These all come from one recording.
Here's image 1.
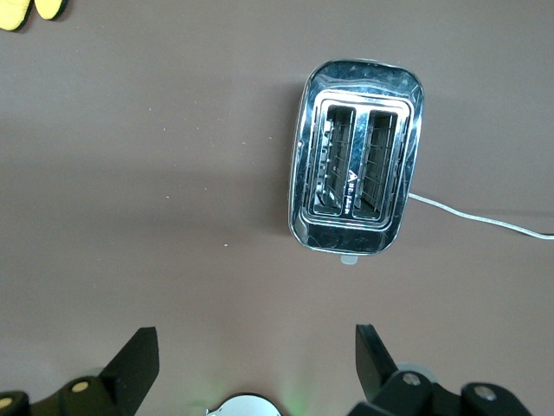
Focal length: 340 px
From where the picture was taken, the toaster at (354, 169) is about 17 in away.
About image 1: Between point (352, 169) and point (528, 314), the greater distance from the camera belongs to point (528, 314).
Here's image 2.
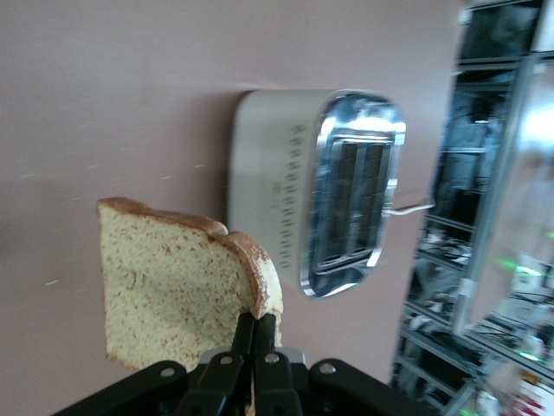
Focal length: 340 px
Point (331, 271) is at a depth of 16 in.
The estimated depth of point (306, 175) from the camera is 14 in.
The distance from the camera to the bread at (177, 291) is 7 in.
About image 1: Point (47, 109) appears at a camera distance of 23 in.
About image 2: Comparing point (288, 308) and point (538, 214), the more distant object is point (538, 214).
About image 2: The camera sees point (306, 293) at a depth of 15 in.
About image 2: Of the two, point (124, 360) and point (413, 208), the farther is point (413, 208).
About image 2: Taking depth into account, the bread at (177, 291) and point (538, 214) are 86 in apart.
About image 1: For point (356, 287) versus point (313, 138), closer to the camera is point (313, 138).
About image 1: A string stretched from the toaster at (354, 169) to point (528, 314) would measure 21 in.
